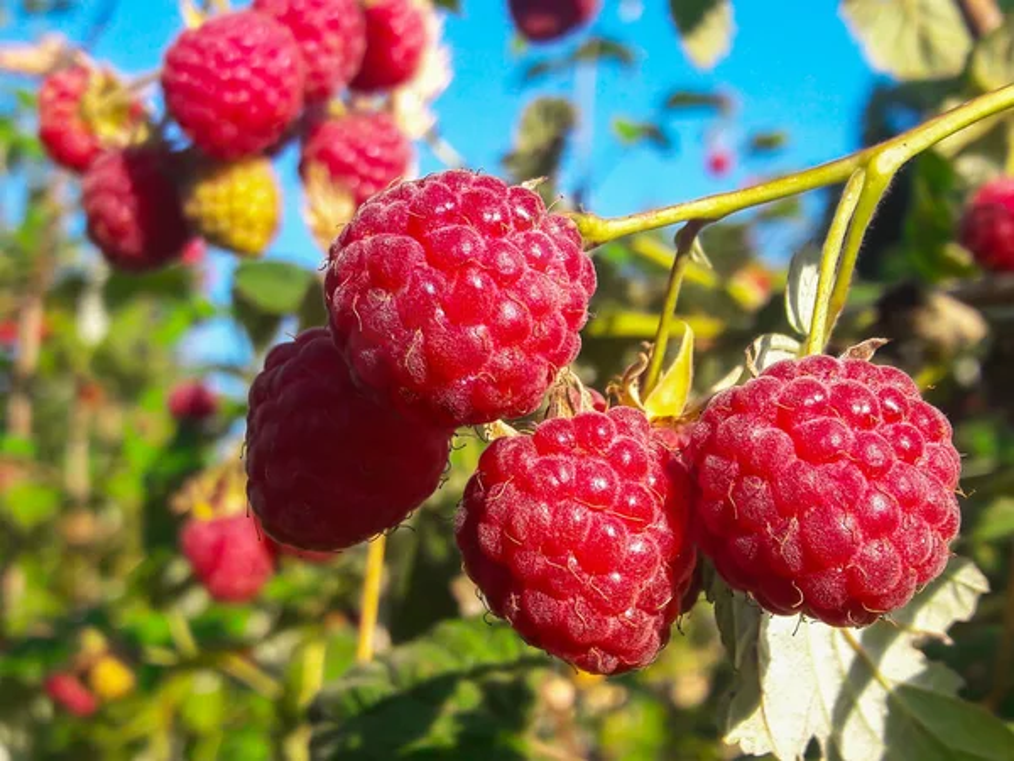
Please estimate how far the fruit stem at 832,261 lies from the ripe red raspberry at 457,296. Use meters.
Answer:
0.029 meters.
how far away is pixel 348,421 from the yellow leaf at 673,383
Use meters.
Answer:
0.027 meters.
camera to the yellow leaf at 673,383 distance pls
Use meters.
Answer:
0.134 meters.
